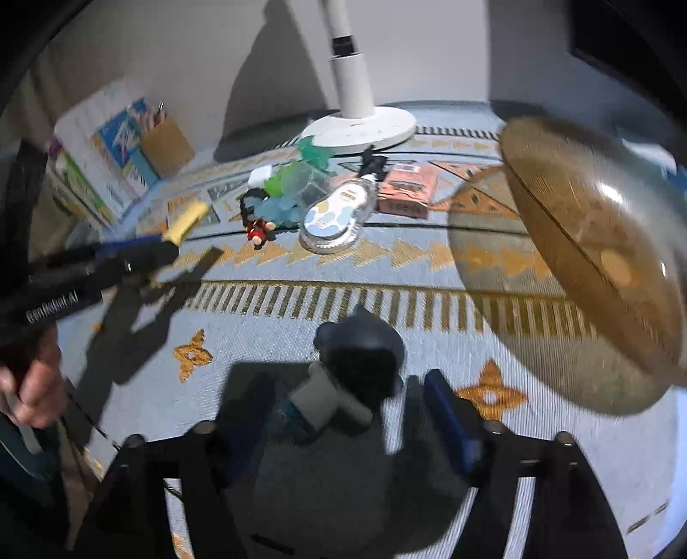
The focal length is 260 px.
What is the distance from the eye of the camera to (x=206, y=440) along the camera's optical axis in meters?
0.067

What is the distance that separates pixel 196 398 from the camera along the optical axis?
155 mm

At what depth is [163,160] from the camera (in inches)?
15.70

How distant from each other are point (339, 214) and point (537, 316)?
15.7 cm

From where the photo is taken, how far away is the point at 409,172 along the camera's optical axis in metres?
0.205

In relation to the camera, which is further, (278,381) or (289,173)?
(289,173)

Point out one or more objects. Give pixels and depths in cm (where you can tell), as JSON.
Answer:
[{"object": "dark-headed figurine", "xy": [357, 379], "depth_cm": 11.6}, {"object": "bowl", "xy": [600, 267]}]

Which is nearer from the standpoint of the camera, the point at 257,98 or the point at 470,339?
the point at 470,339

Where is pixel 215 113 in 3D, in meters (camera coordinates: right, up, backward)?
(-0.263, 0.385, -0.380)

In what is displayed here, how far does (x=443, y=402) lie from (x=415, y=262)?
0.364 feet

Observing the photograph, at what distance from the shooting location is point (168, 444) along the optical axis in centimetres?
6.2

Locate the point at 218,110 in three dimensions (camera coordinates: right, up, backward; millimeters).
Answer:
(-253, 386, -376)

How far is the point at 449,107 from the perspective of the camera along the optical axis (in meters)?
0.312

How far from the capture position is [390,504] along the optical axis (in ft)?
0.340

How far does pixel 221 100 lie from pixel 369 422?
0.569 m

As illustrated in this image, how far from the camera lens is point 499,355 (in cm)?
13.2

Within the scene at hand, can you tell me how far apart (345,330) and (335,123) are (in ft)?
1.080

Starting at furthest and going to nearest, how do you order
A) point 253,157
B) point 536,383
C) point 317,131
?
point 253,157, point 317,131, point 536,383
